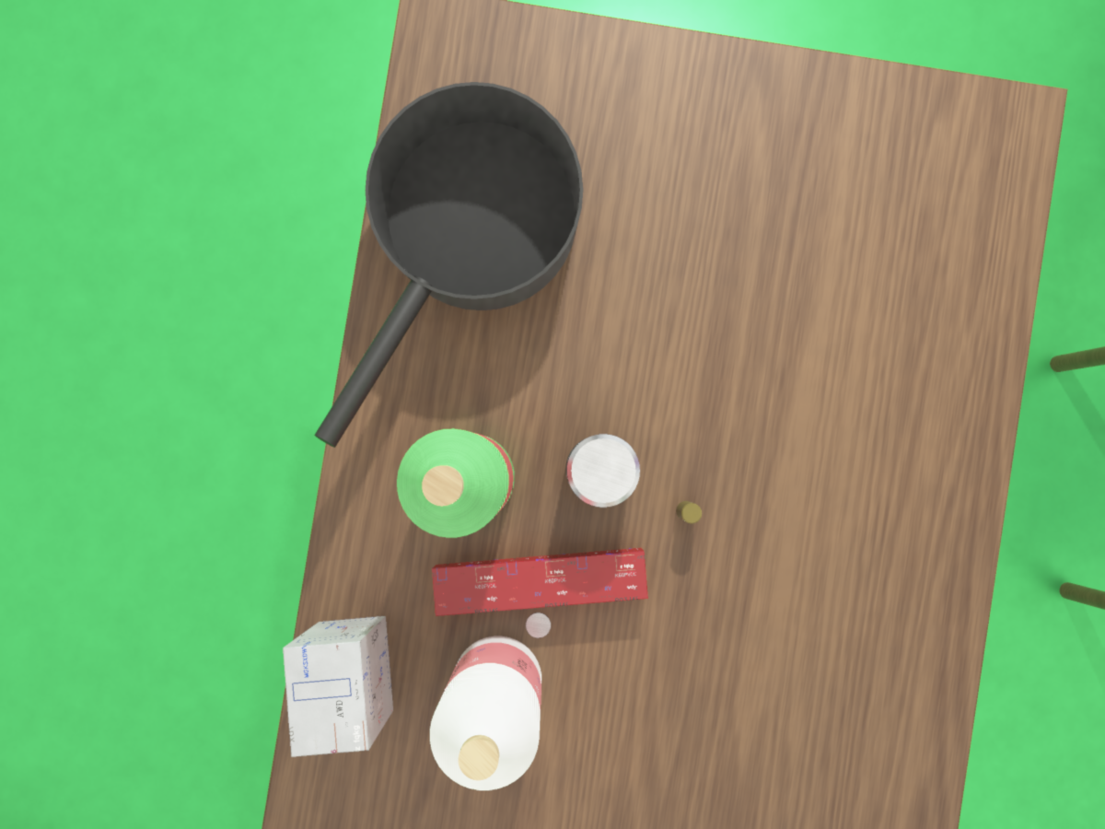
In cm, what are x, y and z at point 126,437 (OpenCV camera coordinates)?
(-71.5, 3.9, 201.1)

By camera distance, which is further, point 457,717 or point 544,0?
point 544,0

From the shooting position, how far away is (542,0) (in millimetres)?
2035

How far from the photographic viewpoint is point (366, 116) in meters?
2.028

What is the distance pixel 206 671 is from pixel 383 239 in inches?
44.64

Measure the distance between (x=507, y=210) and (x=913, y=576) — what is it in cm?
54.8

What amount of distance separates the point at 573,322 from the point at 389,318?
0.207 metres

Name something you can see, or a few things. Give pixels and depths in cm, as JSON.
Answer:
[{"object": "box", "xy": [338, 686], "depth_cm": 103.6}, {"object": "cylinder", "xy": [689, 512], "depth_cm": 114.9}]

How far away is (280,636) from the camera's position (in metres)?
2.000

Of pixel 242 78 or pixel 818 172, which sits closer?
pixel 818 172

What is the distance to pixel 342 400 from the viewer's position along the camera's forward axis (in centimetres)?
106.8

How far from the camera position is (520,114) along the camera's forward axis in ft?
3.791

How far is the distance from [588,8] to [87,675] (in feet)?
4.604

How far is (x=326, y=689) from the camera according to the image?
103.6cm

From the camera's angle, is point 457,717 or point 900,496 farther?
point 900,496

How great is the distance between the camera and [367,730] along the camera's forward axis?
1.039m

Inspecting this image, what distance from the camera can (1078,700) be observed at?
6.549 ft

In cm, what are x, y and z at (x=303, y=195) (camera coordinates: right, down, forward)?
(-42.1, -37.0, 202.4)
